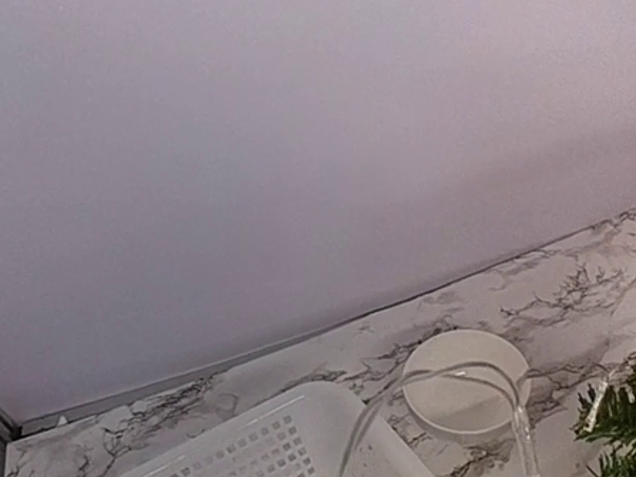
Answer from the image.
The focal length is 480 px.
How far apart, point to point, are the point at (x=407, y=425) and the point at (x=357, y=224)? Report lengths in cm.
21.8 centimeters.
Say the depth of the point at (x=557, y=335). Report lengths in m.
0.498 meters.
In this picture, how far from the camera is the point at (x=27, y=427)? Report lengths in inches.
20.2 inches.
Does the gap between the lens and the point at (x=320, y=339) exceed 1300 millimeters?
No.
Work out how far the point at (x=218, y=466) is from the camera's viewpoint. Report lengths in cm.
35.6 centimeters.
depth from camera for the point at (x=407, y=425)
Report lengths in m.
0.444 meters.
